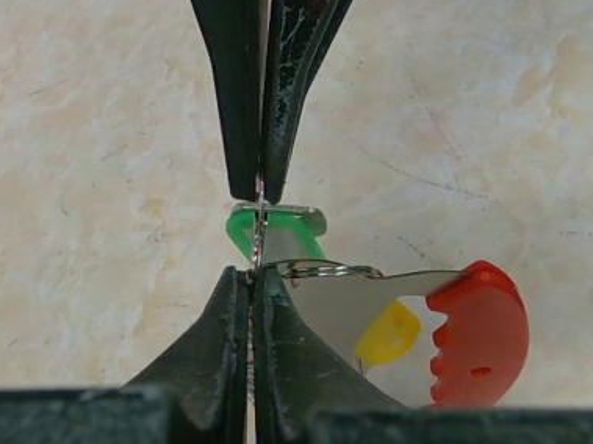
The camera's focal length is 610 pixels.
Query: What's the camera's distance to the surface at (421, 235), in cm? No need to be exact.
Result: 31 centimeters.
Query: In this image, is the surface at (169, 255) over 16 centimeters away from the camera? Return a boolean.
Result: True
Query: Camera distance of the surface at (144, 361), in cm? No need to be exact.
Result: 33 centimeters.
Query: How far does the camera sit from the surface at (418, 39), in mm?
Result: 380 millimeters.
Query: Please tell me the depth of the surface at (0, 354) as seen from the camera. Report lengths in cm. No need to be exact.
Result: 38 centimeters.
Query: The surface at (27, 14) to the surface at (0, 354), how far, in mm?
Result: 434 millimeters.
